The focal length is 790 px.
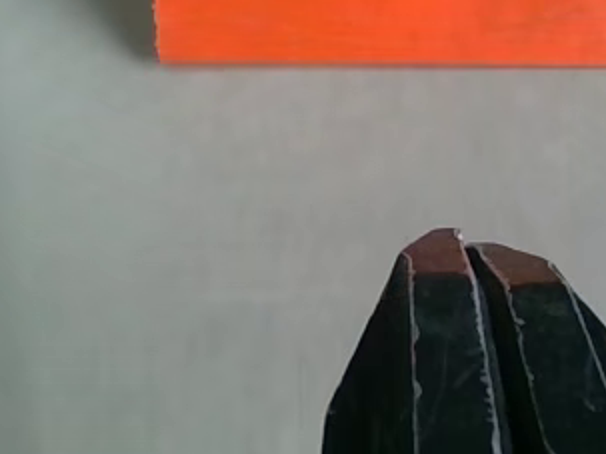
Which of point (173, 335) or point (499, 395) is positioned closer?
point (499, 395)

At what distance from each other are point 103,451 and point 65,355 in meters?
0.02

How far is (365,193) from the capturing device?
0.17m

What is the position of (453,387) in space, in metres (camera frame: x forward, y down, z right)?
(0.066, 0.013, 0.013)

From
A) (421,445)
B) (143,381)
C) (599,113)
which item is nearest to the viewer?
(421,445)

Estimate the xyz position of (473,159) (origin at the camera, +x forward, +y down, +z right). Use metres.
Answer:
(0.174, -0.015, 0.039)

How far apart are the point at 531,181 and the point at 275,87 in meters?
0.06

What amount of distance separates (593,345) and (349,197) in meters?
0.10

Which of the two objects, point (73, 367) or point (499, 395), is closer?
point (499, 395)

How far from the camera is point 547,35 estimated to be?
18.8 centimetres

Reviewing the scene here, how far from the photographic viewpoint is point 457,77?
183 mm

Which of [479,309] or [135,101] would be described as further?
[135,101]

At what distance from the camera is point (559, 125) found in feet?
0.58

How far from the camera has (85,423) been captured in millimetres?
153

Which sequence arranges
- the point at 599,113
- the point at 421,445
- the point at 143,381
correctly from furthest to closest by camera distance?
the point at 599,113 → the point at 143,381 → the point at 421,445

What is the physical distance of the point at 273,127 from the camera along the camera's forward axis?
179mm

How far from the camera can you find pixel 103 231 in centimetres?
16.9

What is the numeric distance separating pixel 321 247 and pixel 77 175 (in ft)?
0.18

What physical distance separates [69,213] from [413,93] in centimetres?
8.0

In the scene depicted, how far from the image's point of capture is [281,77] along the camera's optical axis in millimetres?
184

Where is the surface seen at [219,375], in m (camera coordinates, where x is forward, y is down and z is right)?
(0.156, 0.028, -0.015)

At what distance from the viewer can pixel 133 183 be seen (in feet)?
0.57

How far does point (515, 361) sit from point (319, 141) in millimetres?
114
